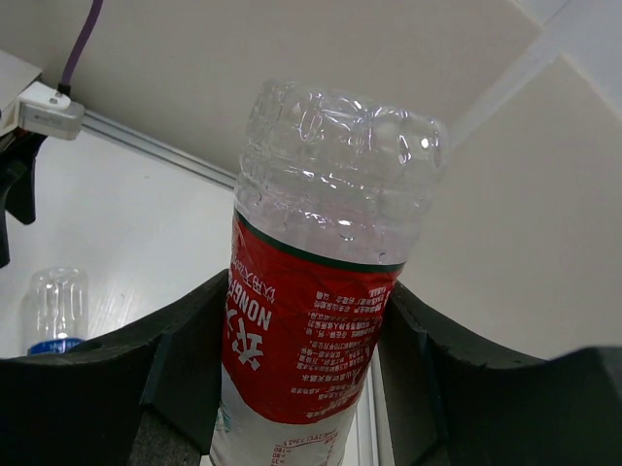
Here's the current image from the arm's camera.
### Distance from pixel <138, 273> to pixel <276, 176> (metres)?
0.582

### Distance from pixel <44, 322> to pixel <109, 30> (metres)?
0.489

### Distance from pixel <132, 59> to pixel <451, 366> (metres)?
0.791

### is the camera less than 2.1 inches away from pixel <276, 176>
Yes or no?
no

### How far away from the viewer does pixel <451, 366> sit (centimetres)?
6.4

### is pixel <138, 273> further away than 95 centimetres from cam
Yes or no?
no

